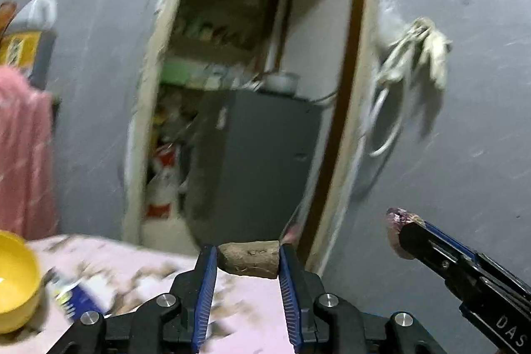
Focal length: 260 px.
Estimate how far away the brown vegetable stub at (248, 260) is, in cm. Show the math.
Real size ≈ 1.7 cm
Opposite edges: (248, 242), (248, 276)
Apparent size = 276 − 242 = 34 px
Depth = focal length × real size / apparent size = 260 × 1.7 / 34 = 13.0 cm
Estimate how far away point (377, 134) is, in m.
0.86
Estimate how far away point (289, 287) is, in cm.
9.2
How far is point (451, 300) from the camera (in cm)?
53.2
